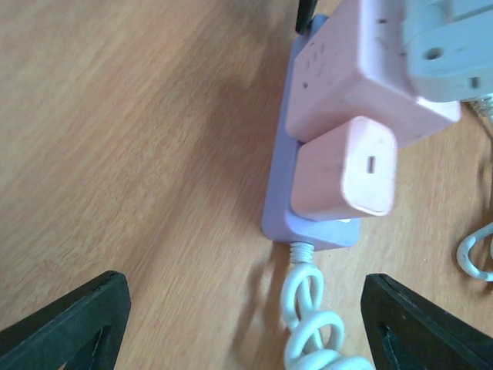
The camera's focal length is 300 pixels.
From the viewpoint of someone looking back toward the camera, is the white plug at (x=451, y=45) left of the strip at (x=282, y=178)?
yes
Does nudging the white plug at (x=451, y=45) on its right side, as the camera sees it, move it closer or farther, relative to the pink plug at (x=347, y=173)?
closer
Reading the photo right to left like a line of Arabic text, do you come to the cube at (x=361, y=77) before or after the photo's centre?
before
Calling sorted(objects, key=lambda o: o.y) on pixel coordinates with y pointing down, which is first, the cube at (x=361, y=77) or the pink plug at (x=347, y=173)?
the cube
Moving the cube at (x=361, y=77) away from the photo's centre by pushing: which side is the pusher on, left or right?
left
